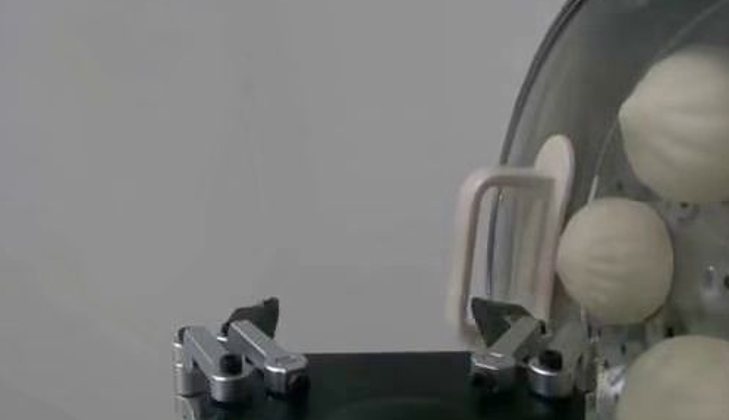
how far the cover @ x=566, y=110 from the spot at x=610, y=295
12.4cm
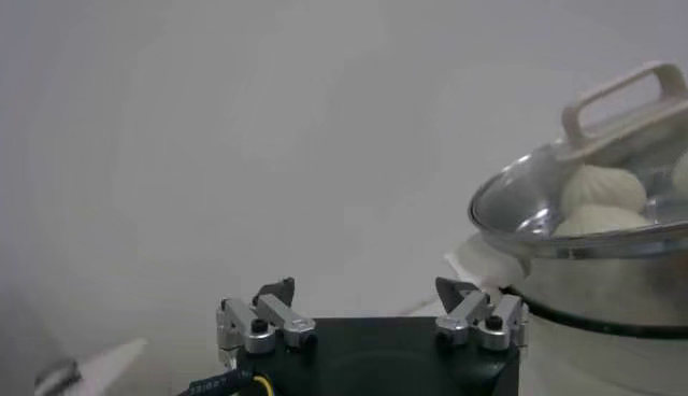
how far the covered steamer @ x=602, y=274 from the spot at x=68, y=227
80.7cm
